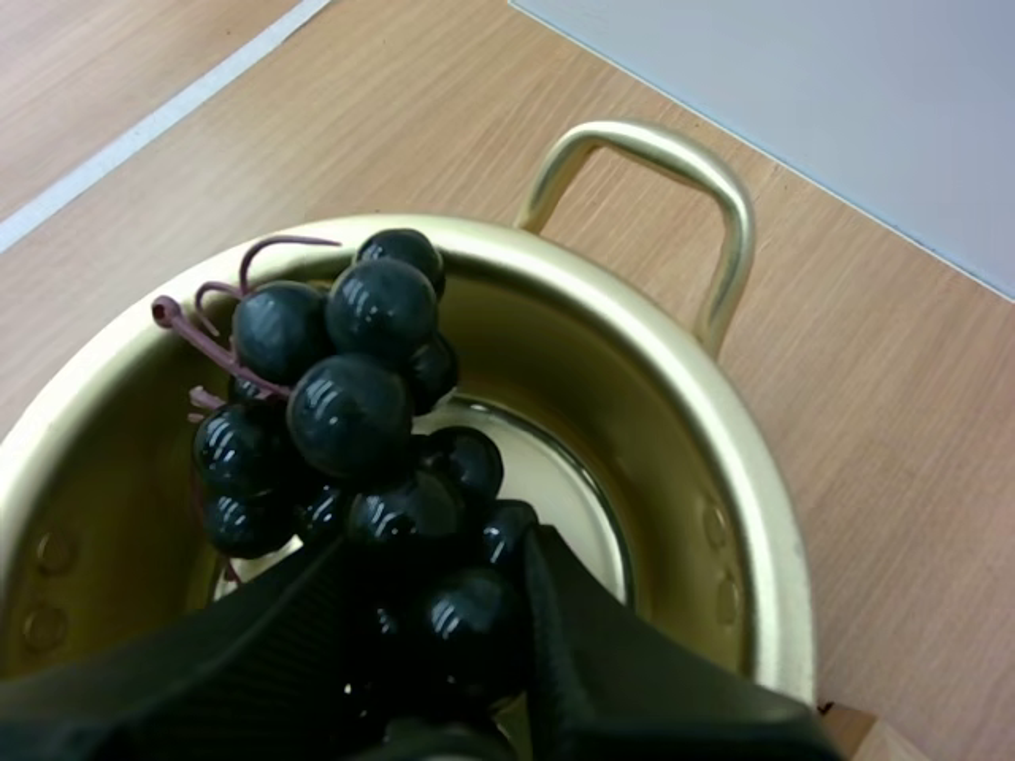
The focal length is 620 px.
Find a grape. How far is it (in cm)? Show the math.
Position in the image: (349, 411)
Edges: (286, 416), (411, 416)
Size in the image = 411 - 286 = 125 px
True size ≈ 2.0 cm
Distance from the camera = focal length * true size / size in the image = 620 * 2.0 / 125 = 9.9 cm
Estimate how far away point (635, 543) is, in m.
0.17
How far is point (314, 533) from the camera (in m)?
0.11
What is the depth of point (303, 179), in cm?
23.7
